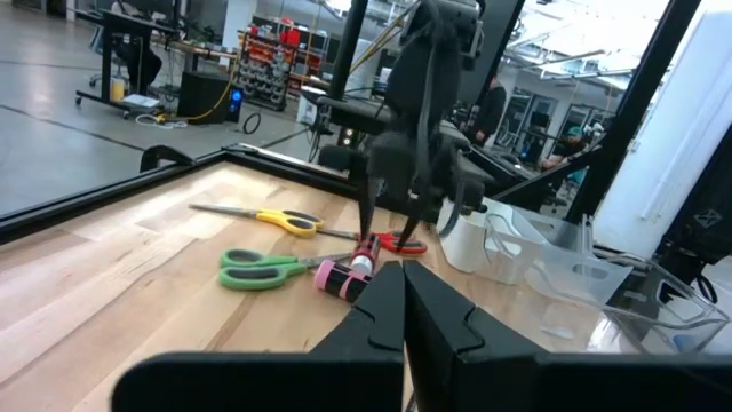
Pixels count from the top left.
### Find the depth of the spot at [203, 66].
441.4 cm

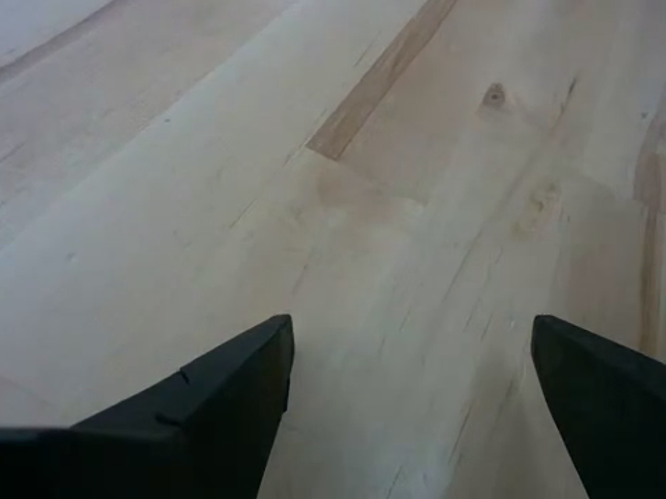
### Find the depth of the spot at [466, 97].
17.2 cm

